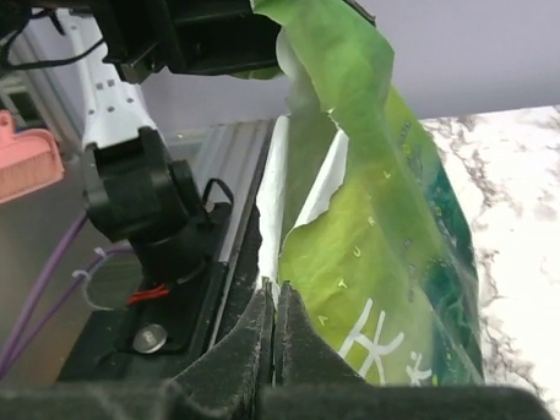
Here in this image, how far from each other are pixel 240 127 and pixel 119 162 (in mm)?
326

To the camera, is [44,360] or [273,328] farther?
[44,360]

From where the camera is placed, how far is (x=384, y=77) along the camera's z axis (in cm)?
18.4

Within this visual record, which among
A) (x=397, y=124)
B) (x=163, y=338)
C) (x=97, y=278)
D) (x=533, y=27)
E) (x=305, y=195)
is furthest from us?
(x=533, y=27)

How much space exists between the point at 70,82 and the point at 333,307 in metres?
0.659

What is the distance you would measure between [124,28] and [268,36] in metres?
0.059

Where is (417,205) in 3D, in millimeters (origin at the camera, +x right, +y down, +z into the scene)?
(54, -2, 188)

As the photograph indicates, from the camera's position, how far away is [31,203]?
2.151 ft

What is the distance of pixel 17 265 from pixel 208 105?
324 mm

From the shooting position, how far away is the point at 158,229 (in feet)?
1.351

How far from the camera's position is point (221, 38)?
8.43 inches

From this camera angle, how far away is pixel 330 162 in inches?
6.21

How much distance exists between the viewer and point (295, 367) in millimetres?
86

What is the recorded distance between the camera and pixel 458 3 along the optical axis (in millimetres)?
563

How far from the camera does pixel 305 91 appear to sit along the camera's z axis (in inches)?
6.56

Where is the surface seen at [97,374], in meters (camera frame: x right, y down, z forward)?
(-0.155, 0.140, 0.406)

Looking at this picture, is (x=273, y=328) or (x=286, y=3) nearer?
(x=273, y=328)

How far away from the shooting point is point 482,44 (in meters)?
0.586

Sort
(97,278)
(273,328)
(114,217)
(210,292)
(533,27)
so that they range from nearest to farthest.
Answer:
(273,328) → (114,217) → (210,292) → (97,278) → (533,27)

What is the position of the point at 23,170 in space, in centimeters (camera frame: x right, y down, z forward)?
(-36.7, -5.5, 70.4)

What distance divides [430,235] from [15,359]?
412 mm
